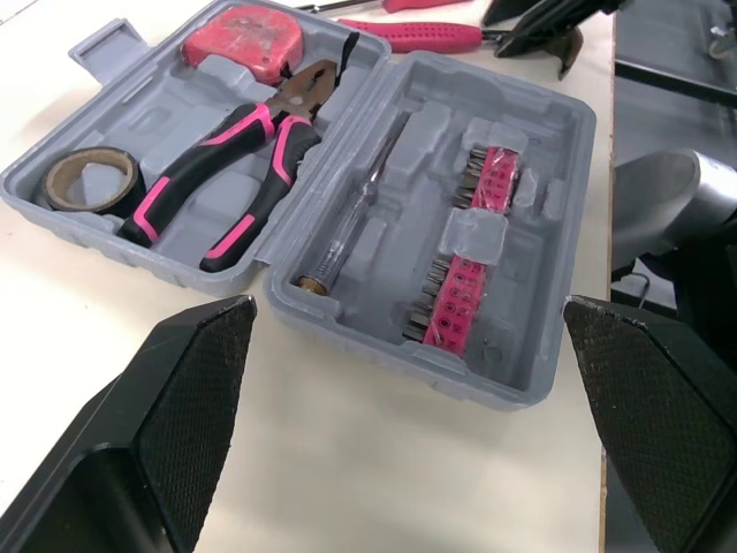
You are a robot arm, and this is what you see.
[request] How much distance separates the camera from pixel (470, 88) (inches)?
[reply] 10.6 in.
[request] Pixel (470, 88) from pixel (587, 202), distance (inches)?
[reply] 3.8 in.
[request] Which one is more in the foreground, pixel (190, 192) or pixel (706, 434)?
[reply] Pixel (706, 434).
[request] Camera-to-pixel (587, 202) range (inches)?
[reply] 9.8 in.
